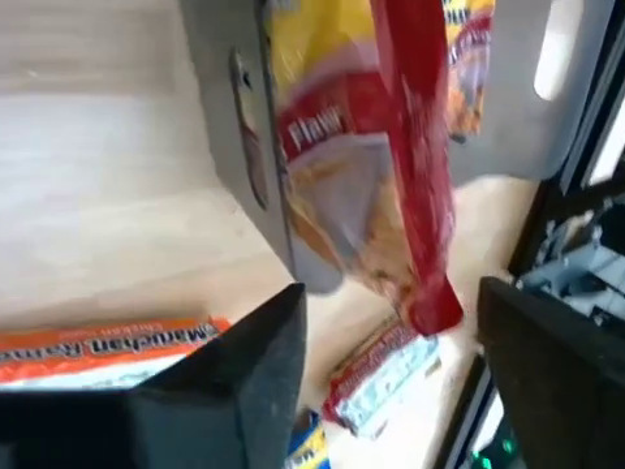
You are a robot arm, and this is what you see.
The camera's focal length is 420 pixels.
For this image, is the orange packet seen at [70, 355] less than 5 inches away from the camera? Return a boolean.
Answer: false
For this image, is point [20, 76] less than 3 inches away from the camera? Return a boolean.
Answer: false
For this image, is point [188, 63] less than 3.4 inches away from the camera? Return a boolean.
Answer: false
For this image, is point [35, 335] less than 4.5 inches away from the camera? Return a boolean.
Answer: false
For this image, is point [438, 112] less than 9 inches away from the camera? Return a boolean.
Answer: true
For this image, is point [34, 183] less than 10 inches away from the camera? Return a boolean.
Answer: true
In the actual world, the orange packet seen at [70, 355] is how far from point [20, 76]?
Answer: approx. 4.6 inches
